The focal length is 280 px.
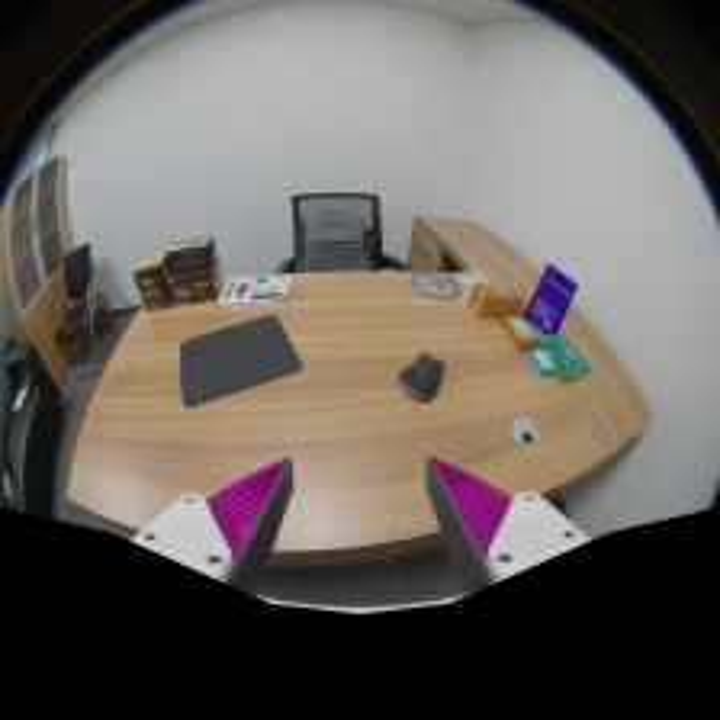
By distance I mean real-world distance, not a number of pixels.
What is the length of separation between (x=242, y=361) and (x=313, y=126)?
1.593 meters

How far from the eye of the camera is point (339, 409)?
49.1 cm

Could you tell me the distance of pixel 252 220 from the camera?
1639 mm

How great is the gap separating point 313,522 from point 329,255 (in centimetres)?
103.3

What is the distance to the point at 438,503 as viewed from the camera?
12.6cm

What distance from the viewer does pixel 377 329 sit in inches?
25.95

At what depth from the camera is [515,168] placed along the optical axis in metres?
1.073

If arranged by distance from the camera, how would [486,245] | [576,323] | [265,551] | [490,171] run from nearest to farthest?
[265,551], [576,323], [486,245], [490,171]

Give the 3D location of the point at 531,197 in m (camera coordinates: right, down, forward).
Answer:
(0.866, -0.814, 1.039)

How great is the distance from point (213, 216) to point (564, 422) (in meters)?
2.108

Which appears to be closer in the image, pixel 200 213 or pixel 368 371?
pixel 368 371

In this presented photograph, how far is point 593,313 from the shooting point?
83.0 centimetres

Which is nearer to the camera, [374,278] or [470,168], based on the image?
[374,278]

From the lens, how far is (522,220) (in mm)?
1164

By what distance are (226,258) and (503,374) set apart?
6.318ft

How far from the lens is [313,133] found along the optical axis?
1.292m

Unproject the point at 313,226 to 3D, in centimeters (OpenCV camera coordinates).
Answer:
(-19.9, -55.9, 108.8)

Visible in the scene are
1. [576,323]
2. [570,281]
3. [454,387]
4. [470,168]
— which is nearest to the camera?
[454,387]

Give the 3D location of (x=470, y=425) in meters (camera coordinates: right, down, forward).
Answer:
(0.204, 0.124, 0.482)

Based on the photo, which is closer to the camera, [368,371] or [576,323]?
[368,371]

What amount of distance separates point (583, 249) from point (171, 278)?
1.476 metres

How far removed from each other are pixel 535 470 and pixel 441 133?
6.483ft

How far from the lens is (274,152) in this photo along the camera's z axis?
1340 mm
